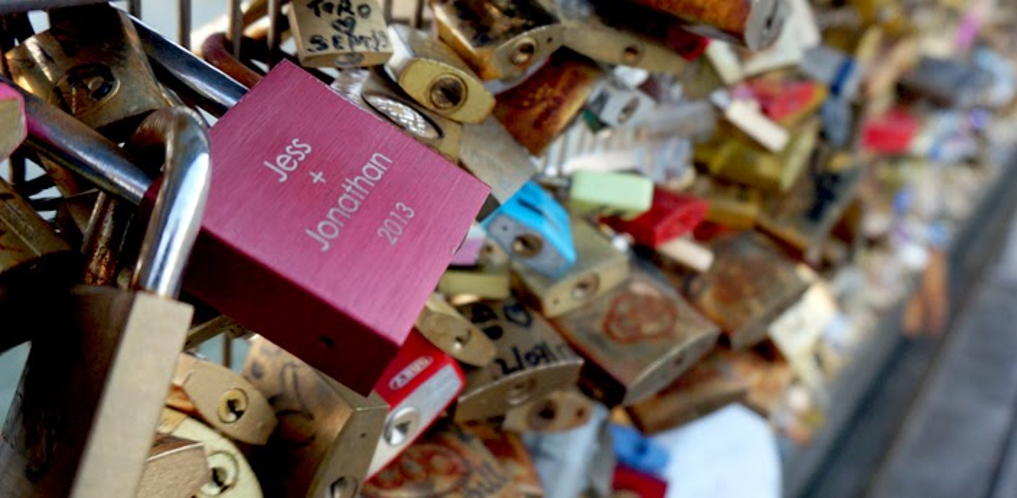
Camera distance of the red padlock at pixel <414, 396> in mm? Approximately 338 millimeters.
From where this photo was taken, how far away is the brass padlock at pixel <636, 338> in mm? 413 millimeters.
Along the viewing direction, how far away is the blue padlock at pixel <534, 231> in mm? The camera is 369 millimeters from the blue padlock at pixel <534, 231>.
